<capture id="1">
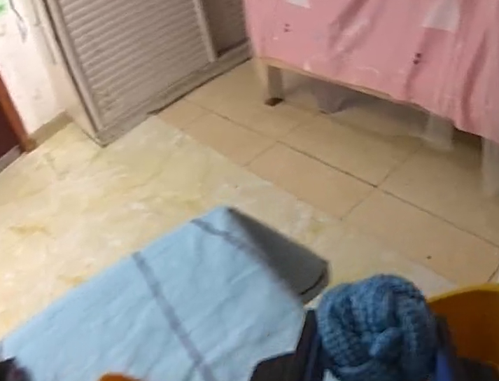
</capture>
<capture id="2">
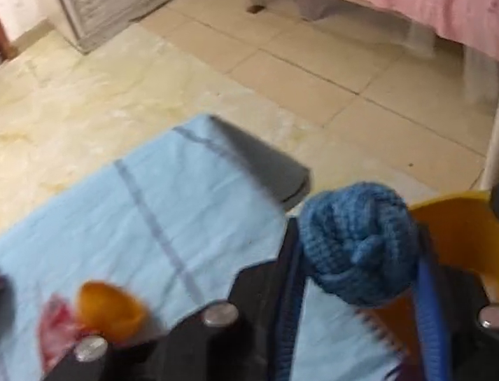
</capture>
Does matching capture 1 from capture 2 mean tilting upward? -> Yes
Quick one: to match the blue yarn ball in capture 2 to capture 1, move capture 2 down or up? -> Down
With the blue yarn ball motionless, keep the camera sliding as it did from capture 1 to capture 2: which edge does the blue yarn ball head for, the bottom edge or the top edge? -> The top edge
